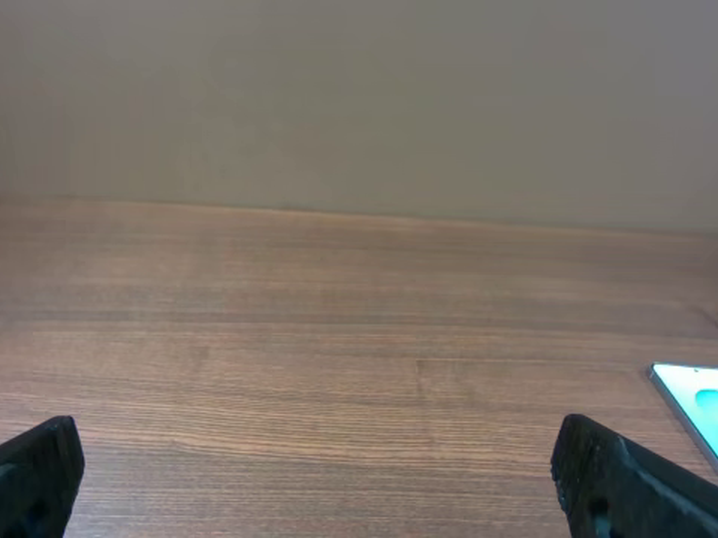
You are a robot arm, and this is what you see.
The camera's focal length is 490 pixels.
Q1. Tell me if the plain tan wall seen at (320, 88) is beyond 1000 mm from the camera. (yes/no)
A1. no

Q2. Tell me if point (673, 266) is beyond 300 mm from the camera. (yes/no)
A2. yes

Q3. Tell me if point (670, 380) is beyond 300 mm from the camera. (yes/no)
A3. yes

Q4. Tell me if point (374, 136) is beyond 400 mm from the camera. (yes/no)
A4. yes

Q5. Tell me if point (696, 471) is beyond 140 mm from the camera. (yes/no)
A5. yes

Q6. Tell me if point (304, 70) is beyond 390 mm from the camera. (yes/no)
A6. yes

